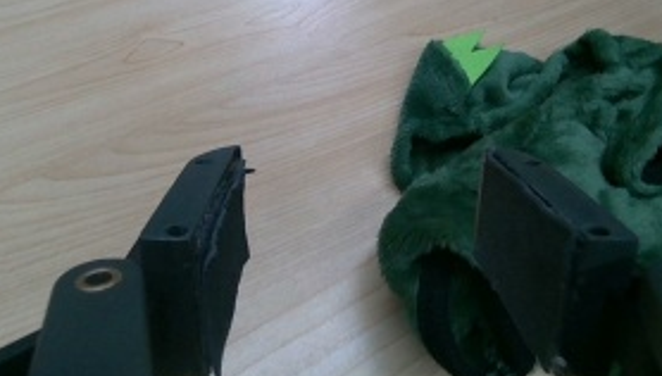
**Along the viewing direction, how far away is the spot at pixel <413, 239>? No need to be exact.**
Around 179 millimeters.

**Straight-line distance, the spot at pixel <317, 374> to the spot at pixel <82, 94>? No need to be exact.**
roughly 169 millimeters

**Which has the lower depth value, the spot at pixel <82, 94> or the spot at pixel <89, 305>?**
Closer: the spot at pixel <89, 305>

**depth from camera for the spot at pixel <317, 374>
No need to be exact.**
Depth: 186 millimeters.

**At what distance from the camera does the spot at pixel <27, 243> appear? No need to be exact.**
It's about 198 millimeters away.

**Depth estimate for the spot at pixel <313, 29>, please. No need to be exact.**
About 284 millimeters.

